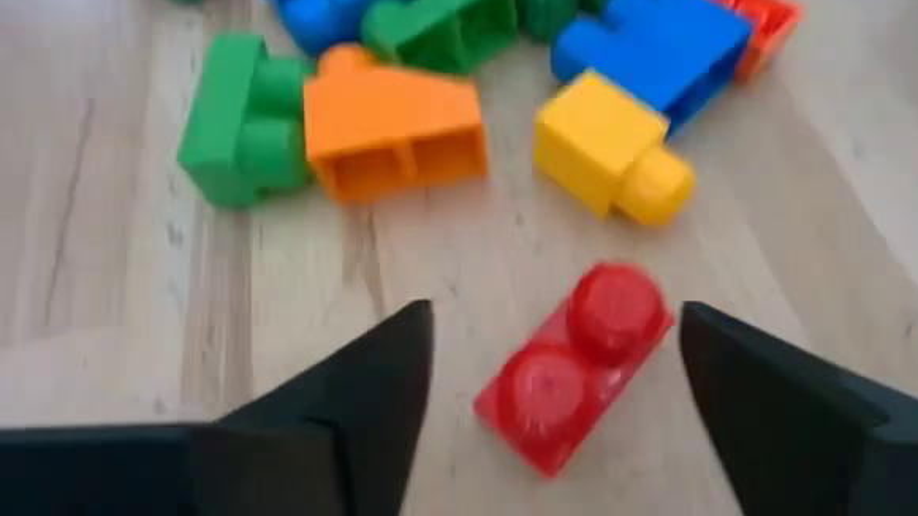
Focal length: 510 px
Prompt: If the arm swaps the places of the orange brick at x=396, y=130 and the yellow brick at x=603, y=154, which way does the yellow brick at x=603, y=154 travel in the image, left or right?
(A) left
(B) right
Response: (A)

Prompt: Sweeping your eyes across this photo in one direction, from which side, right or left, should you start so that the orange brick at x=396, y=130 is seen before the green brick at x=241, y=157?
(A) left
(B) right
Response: (B)

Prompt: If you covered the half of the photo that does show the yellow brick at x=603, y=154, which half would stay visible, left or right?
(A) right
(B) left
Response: (B)

